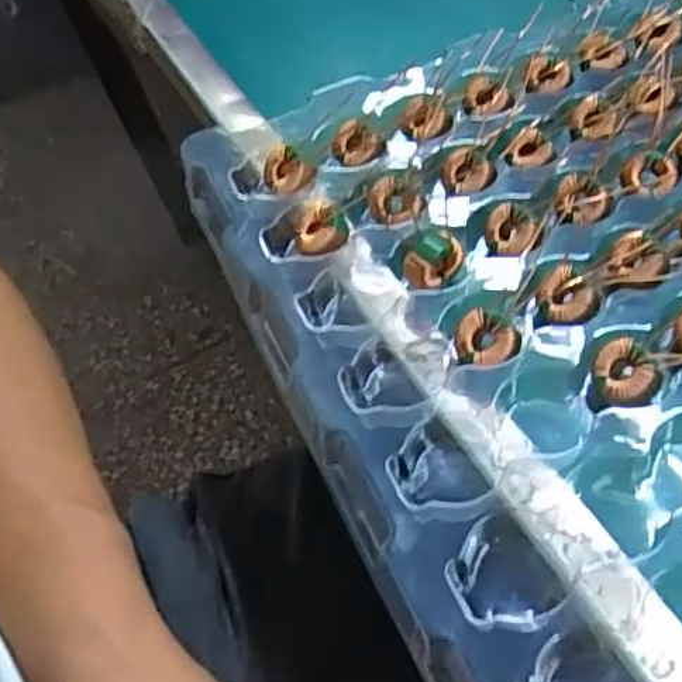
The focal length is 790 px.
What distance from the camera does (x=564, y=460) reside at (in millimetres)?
250

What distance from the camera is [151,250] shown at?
4.359 ft

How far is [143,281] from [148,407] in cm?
22.5

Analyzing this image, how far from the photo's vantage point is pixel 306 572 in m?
0.439

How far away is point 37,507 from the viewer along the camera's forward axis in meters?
0.312

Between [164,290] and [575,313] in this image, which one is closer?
[575,313]

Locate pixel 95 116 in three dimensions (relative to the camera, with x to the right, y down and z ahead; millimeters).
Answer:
(-488, -457, 1651)

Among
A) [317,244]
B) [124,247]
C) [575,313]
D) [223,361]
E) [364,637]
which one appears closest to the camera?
[575,313]

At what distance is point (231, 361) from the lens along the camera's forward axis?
46.75 inches

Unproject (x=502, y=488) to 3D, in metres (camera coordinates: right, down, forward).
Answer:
(0.051, 0.046, 0.246)

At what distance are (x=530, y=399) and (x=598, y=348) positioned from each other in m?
0.029

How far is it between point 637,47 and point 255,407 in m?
0.892

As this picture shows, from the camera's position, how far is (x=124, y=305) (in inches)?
51.84

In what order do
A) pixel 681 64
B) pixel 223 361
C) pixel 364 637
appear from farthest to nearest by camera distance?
pixel 223 361 > pixel 364 637 > pixel 681 64

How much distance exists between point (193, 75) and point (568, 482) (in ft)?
0.912

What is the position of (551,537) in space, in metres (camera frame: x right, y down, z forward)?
(0.064, 0.059, 0.236)

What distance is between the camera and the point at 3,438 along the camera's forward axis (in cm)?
32.5

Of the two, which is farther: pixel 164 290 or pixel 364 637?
pixel 164 290

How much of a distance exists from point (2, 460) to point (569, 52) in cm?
29.0

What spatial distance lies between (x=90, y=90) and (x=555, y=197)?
152.3 cm

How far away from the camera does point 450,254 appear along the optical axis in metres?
0.286

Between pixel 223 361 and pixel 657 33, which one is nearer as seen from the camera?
pixel 657 33

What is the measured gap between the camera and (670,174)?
297 millimetres
